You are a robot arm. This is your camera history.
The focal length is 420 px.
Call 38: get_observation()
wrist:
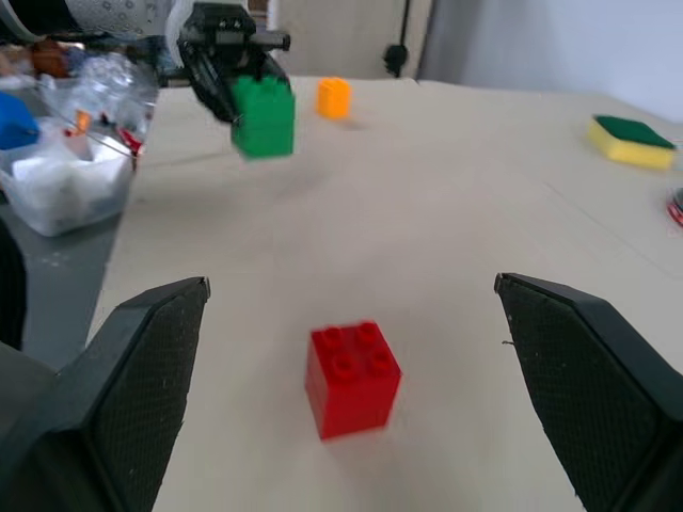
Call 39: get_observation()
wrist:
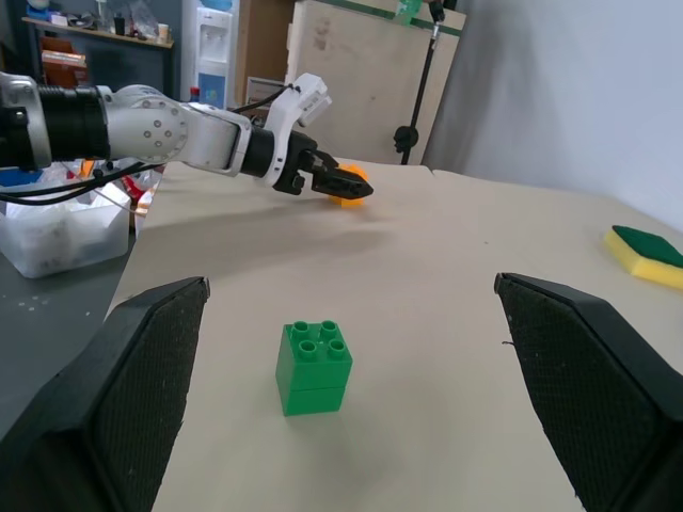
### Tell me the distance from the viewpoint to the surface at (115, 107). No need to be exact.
That's 13 in.

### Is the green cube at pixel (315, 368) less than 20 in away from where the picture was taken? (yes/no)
yes

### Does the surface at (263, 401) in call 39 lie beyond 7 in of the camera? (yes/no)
yes

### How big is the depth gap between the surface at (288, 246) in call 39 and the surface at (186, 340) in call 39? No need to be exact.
12 in behind.

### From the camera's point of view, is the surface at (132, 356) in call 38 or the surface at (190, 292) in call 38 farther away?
I'd go with the surface at (190, 292) in call 38.

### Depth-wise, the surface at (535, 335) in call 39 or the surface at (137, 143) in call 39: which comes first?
The surface at (535, 335) in call 39 is closest.

